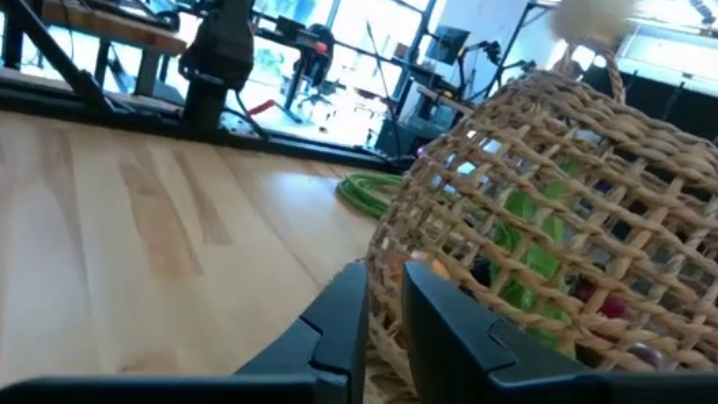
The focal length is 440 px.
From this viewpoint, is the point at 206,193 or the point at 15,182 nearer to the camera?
the point at 15,182

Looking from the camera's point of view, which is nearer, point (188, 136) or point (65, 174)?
point (65, 174)

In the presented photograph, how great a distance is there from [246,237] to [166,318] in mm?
152

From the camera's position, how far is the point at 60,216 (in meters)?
0.365

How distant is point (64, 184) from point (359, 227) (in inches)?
12.75

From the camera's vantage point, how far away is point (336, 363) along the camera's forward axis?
6.1cm

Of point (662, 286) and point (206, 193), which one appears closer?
point (662, 286)

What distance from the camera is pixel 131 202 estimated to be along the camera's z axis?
427 millimetres

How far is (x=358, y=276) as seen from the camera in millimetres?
96

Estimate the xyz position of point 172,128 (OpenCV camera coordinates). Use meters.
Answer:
(-0.258, -0.101, 0.614)

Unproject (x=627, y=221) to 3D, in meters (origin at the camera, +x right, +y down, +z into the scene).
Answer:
(0.151, 0.011, 0.250)

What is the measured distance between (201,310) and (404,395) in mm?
160

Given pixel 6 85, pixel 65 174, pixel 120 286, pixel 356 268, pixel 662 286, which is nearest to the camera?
pixel 356 268

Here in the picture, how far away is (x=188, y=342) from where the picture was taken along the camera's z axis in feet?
0.958

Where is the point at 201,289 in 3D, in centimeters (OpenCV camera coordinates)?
(-12.4, 6.9, 34.8)

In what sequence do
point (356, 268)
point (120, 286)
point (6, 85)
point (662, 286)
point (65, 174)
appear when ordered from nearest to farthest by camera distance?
1. point (356, 268)
2. point (662, 286)
3. point (120, 286)
4. point (65, 174)
5. point (6, 85)

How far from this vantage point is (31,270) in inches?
11.84

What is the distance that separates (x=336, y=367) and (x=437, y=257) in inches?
7.77

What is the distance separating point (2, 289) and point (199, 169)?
0.296m

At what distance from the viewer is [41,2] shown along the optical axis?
1.224 metres

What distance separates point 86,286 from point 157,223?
11.1 cm

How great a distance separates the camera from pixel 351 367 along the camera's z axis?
0.063 m

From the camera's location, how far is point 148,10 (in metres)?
1.682
